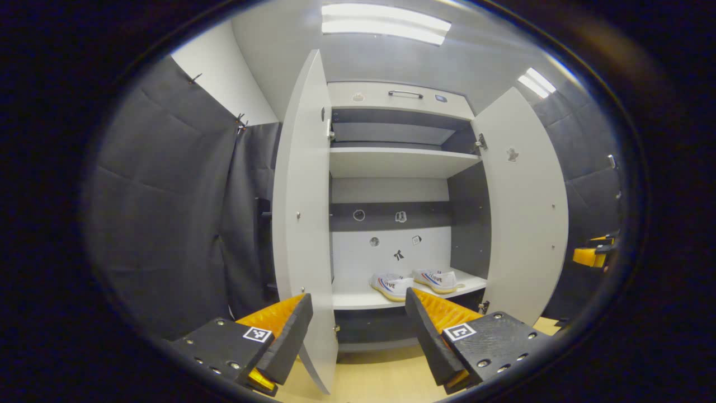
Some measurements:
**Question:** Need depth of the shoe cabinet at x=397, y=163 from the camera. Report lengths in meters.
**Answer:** 0.592

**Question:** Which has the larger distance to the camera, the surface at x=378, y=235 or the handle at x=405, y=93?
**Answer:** surface at x=378, y=235

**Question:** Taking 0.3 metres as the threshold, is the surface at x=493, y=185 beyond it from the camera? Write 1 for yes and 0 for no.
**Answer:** 1

